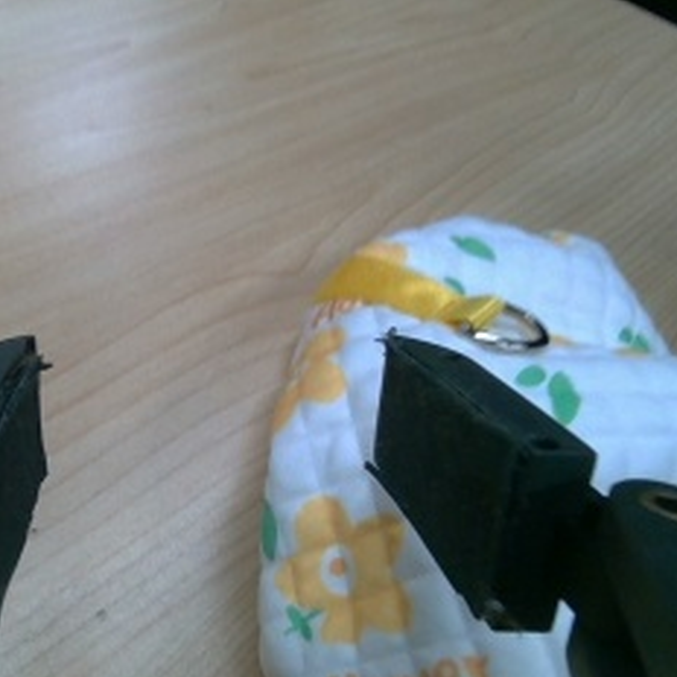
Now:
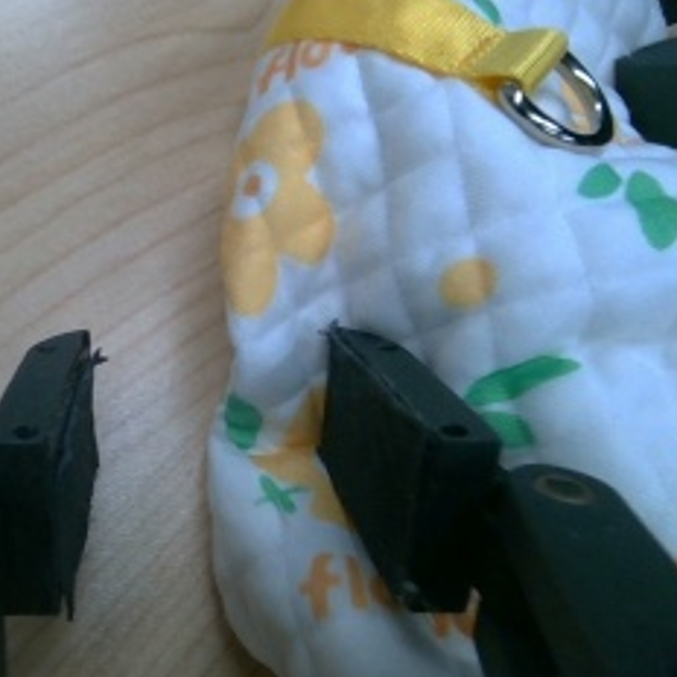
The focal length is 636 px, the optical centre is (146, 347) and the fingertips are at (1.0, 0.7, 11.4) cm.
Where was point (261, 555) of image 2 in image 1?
out of view
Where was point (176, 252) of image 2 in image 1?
[245, 440]
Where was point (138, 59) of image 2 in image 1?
[221, 296]
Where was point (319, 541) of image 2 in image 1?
[331, 665]
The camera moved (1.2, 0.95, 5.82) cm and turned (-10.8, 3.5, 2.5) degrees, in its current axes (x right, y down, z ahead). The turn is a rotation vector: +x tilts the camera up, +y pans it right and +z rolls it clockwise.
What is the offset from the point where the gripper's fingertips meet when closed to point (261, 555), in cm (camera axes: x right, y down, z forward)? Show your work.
Match in image 1: out of view, so can't triangulate
Depth by eye: about 8.3 cm
Right of the camera = (x - centre x) * depth / focal length = (261 - 146) * 8.3 / 636 = 1.5 cm
Down from the camera = (y - centre y) * depth / focal length = (555 - 347) * 8.3 / 636 = 2.7 cm
From the fingertips = (right, down, depth) - fingertips = (1.5, 2.7, 8.3) - (1.0, 0.7, 11.4) = (0.5, 2.0, -3.1) cm
If I closed now, would that point be between the fingertips? maybe
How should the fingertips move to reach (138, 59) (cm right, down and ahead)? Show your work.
Match in image 1: (221, 296)
Lens distortion: small
With the camera's turn undone = (221, 296) rotated by (10.8, -3.5, -2.5) degrees = (179, 170)
Disparity in y = 170 - 59 = 111 px
Pixels from centre = 170 - 347 = -177 px
Depth = (focal length * move down - pixels from centre * move ahead) / disparity = (636 * 0.95 - (-177) * 5.82) / 111 = (604.2 - (-1030.14)) / 111 = 1634.34 / 111 = 14.7 cm
Right of the camera = (x - centre x) * depth / focal length = (138 - 146) * 14.7 / 636 = -0.2 cm
Down from the camera = (y - centre y) * depth / focal length = (59 - 347) * 14.7 / 636 = -6.7 cm
From the fingertips = (right, down, depth) - fingertips = (-0.2, -6.7, 14.7) - (1.0, 0.7, 11.4) = (-1.2, -7.4, 3.3) cm
If I closed now, would that point be between the fingertips? no
